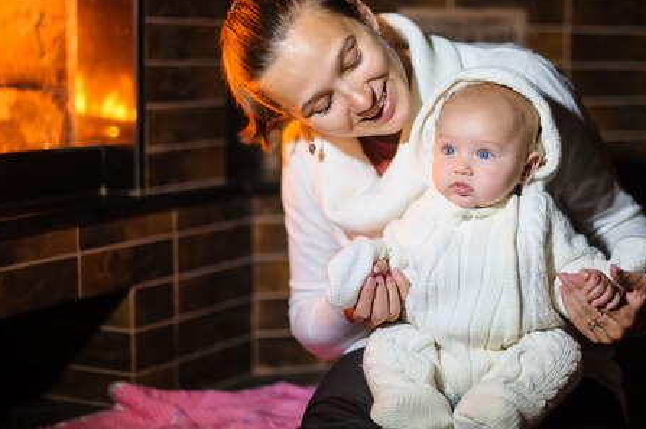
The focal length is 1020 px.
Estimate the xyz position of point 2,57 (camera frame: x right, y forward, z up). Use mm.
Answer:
(-649, 2079, 319)

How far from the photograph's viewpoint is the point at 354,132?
161cm

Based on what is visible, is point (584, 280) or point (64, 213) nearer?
point (584, 280)

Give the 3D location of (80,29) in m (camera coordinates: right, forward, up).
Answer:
(-0.53, 2.23, 0.40)

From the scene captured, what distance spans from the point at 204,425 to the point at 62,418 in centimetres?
35

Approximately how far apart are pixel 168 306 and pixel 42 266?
38 cm

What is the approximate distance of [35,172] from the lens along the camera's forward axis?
6.97 feet

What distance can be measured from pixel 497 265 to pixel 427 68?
0.42 metres

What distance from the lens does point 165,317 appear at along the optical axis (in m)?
2.39

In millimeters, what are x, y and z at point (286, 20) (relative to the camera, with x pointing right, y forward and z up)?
(-55, 1551, 296)

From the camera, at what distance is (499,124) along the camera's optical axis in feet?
4.58

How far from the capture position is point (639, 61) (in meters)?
2.76

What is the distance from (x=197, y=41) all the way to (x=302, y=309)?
88cm

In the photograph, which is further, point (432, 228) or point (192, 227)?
point (192, 227)

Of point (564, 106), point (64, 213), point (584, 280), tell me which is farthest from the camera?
point (64, 213)

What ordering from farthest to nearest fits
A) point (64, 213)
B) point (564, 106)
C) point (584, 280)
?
point (64, 213) → point (564, 106) → point (584, 280)

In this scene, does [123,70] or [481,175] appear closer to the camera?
[481,175]

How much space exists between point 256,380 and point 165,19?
0.92m

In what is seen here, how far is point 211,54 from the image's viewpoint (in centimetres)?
243

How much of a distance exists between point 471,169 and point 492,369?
283mm

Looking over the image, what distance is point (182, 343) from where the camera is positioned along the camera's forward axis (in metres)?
2.43

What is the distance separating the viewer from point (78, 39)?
224 cm

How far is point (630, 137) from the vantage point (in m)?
2.77
